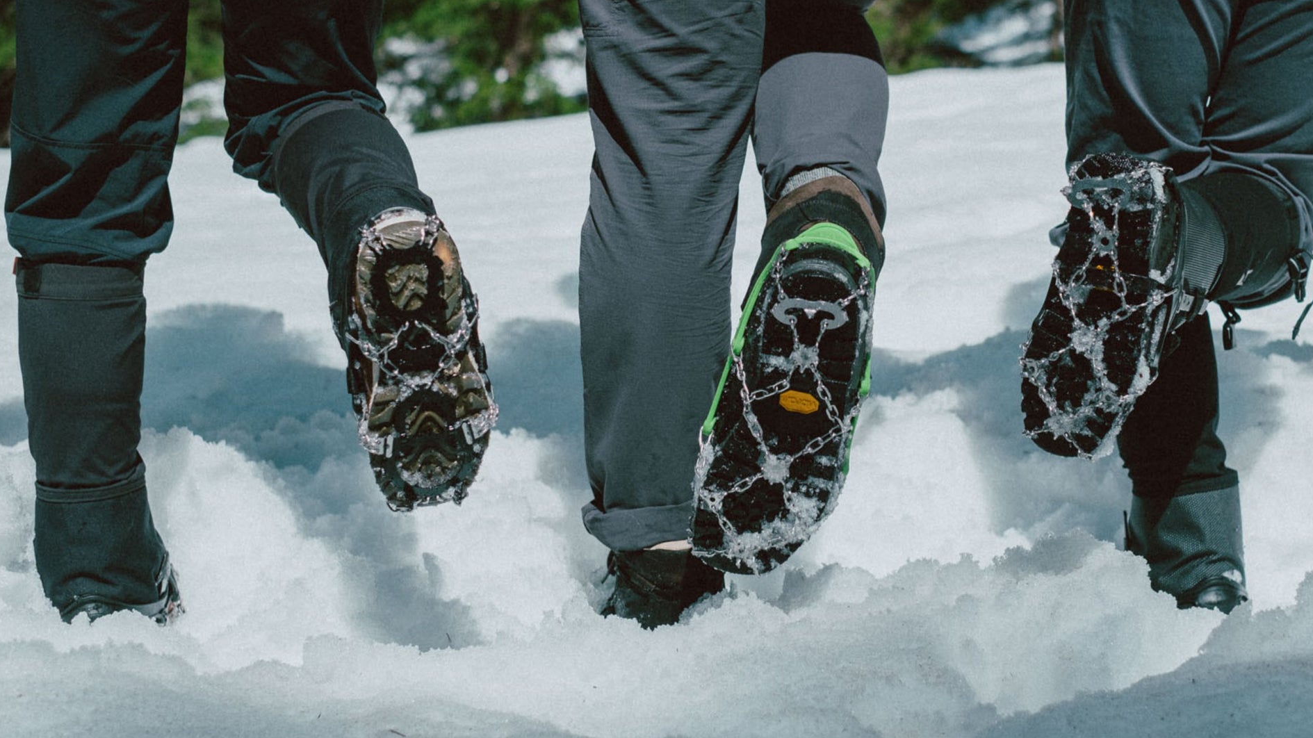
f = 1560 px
(1) The rolled pant cuff — depth?
Solution: ~1.28 m
(2) How far does point (612, 138) lie from the point of view of this shot?
Solution: ~1.28 m
(3) Find out if the hiking boot at (788, 384) is farther than 0.5 m from the camera
Yes or no?
Solution: Yes
(4) How far into the scene is point (1102, 594), counting from the camera?
Solution: ~1.23 m
(5) How far is the rolled pant cuff at (638, 525) away from the hiking boot at (788, 384)?
Solution: ~0.24 m
